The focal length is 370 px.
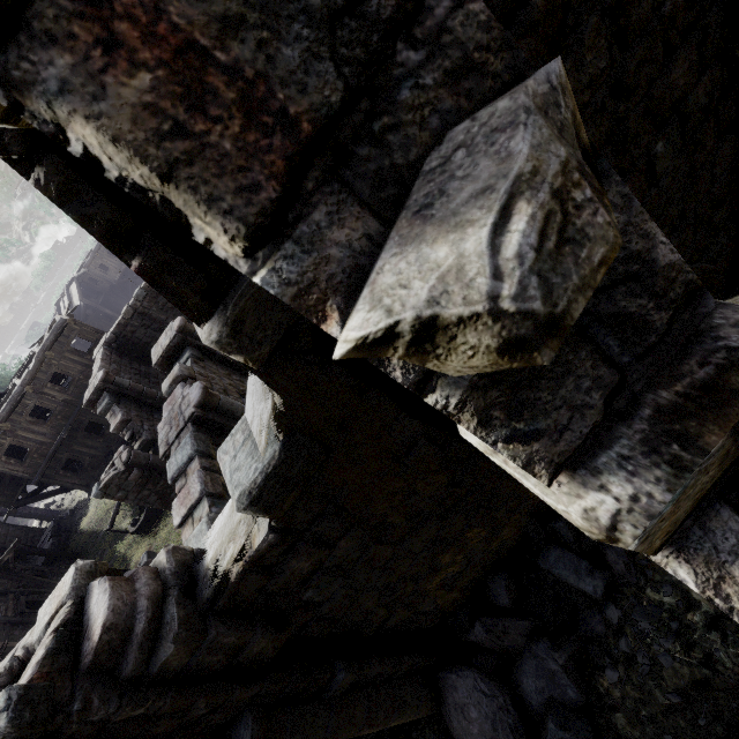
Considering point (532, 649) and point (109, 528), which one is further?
point (109, 528)

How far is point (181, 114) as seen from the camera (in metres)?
0.67

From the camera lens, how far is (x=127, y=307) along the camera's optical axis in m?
19.3

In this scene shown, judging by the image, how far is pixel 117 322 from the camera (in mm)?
19484

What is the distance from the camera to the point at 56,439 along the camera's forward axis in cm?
2191

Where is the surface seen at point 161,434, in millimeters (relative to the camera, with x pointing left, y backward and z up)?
(4715, -8359, -1476)

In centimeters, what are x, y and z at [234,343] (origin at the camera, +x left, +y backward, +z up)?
(83, -229, 16)

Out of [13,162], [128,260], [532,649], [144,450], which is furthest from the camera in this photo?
[144,450]

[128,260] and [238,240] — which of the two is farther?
[128,260]

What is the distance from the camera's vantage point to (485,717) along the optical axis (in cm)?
524

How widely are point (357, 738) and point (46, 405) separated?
24.3 meters

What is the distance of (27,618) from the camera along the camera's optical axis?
17.2 metres

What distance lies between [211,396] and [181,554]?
4993 mm

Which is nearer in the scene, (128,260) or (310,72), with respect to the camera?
(310,72)

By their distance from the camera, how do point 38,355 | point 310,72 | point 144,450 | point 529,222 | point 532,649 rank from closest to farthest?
point 529,222, point 310,72, point 532,649, point 144,450, point 38,355

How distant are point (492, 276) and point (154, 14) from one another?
0.72 metres

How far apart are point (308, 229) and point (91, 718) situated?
3.94 meters

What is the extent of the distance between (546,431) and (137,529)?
23652mm

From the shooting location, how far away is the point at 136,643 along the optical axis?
118 inches

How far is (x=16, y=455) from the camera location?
24.0 metres

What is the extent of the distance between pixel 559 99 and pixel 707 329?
31.4 inches

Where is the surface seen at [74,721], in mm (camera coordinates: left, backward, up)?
(2104, -2635, -2507)

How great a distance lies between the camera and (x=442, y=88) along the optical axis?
0.77m
